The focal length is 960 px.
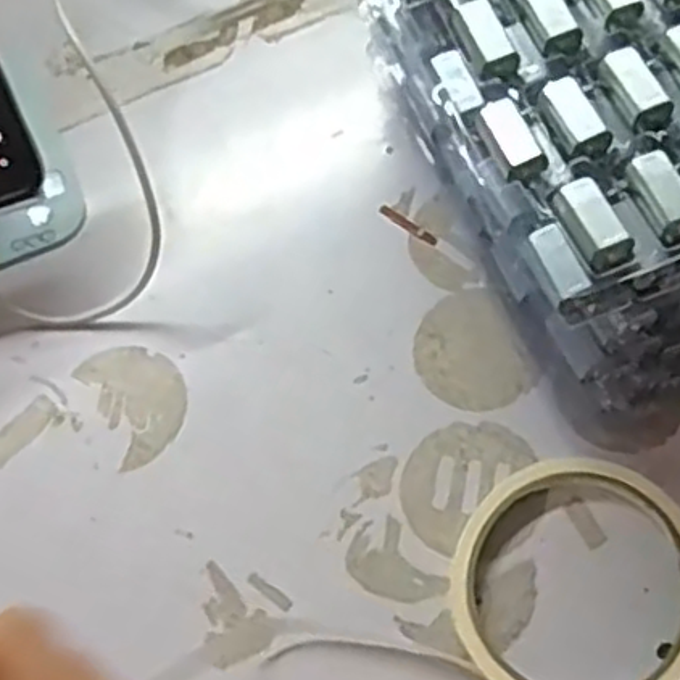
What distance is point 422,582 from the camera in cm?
35.3

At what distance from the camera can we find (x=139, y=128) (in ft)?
1.51

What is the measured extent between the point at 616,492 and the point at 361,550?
99mm

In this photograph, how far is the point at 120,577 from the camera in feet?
1.21

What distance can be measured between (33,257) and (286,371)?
12.9cm

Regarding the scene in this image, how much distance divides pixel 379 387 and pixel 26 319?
6.15 inches

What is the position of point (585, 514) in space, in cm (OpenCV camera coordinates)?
(9.3, 6.6, 35.4)

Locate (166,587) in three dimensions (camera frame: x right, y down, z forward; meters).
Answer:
(-0.063, 0.093, 0.364)

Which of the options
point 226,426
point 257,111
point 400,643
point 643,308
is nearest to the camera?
point 643,308

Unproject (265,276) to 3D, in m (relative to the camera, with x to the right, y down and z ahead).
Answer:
(-0.031, -0.027, 0.419)

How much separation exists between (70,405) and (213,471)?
6.8 centimetres

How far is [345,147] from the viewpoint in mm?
447

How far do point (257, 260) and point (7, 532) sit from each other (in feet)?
0.49

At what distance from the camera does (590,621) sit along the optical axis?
0.34m

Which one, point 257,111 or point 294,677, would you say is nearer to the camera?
point 294,677

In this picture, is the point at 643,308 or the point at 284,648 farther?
the point at 284,648

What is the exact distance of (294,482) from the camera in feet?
1.24

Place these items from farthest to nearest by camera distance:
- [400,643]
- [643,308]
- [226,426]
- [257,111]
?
[257,111] > [226,426] > [400,643] > [643,308]

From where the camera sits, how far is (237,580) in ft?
1.19

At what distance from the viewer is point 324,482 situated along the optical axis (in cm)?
37.4

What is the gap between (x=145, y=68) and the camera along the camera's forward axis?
0.48 m

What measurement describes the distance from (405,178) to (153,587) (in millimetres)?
204
